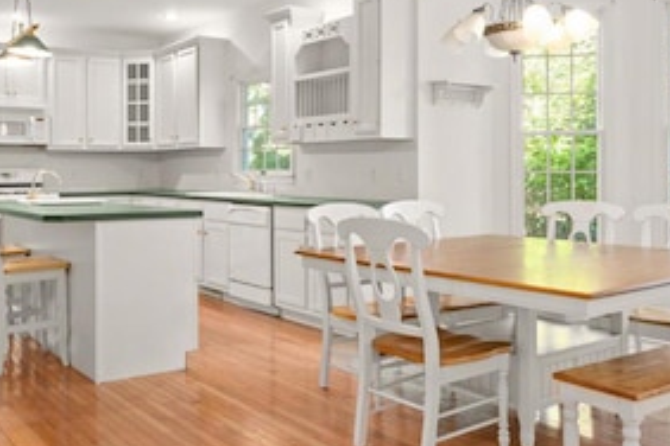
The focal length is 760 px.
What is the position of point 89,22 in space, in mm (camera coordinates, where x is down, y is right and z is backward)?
(-2113, -2595, -7624)

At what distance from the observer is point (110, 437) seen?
3.16m

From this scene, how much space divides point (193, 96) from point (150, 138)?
90 cm

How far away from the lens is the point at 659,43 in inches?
219

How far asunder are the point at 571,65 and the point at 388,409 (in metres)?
3.49

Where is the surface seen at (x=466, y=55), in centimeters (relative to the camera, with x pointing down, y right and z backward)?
(-124, 94, -566)

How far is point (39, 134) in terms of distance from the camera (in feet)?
24.3

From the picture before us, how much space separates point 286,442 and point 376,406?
57cm

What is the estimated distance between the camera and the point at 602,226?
16.2 feet

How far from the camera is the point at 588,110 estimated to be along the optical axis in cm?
586

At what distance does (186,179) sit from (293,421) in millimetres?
5042

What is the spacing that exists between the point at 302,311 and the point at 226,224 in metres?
1.22

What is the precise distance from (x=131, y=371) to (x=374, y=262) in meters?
1.76

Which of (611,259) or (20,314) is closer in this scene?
(611,259)

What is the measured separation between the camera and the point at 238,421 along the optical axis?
3.44m

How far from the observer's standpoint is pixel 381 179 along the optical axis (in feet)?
19.0

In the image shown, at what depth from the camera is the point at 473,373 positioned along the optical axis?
302 centimetres

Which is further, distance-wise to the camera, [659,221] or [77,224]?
[659,221]

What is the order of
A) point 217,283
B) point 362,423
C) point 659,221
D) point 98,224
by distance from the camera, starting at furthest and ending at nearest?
point 217,283 → point 659,221 → point 98,224 → point 362,423

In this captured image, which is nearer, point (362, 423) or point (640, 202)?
point (362, 423)

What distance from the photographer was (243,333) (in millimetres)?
5242

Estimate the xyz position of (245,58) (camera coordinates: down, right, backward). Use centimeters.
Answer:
(-162, -89, -727)

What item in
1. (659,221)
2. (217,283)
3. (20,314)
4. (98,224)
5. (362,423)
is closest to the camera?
(362,423)
